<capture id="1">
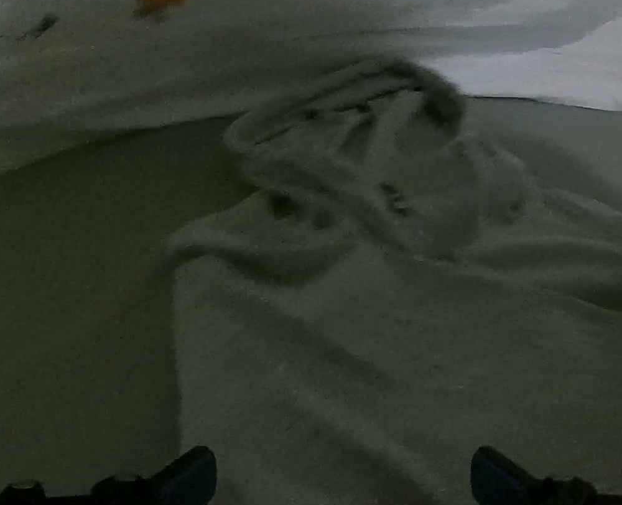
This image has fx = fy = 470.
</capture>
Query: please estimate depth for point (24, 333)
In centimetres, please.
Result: 23.7
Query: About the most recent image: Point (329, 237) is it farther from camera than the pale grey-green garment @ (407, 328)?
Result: Yes
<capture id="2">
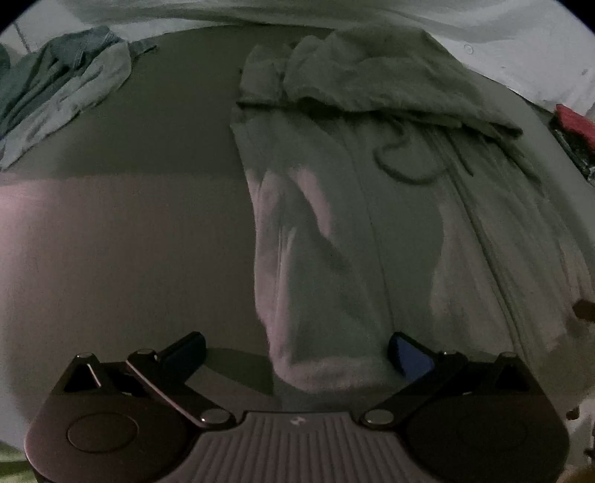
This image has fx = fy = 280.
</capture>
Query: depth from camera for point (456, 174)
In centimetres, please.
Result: 21.8
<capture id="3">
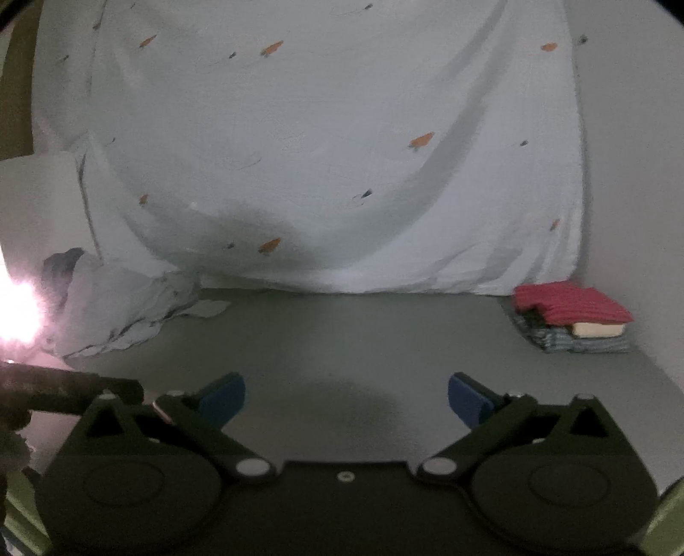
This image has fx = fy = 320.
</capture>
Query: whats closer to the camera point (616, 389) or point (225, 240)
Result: point (616, 389)
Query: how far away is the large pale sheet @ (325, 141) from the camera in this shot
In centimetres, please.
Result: 80.8
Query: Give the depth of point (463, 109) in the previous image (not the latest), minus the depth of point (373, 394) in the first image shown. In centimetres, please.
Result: 5.8
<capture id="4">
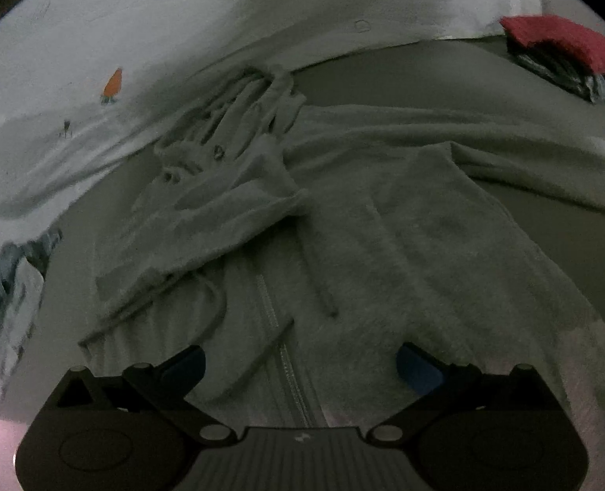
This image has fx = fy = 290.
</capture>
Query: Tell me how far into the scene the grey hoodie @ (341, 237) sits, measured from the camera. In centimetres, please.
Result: 19.8
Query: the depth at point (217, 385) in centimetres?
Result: 16.2
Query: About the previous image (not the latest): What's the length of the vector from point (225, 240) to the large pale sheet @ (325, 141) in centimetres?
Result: 42.1
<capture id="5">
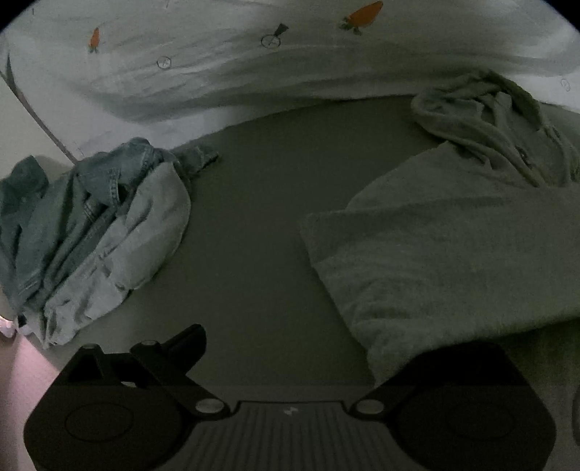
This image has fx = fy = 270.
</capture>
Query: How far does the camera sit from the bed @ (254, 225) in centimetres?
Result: 25.8
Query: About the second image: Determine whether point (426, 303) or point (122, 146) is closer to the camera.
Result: point (426, 303)
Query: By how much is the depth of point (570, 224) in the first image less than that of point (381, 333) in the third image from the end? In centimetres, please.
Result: 37.0
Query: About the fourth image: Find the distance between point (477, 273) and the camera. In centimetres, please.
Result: 15.4
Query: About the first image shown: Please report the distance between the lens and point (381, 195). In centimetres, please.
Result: 29.2
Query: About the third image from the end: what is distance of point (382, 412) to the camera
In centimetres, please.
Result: 43.0
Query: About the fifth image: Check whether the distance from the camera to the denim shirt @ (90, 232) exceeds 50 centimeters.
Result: No
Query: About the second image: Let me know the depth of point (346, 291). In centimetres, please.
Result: 15.7
